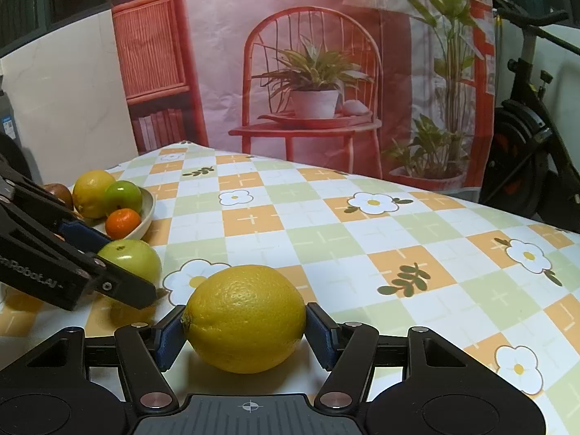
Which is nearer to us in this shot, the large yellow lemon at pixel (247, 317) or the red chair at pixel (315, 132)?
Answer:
large yellow lemon
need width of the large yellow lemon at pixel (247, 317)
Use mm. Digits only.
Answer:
50
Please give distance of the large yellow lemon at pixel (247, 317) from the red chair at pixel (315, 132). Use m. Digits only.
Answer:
0.824
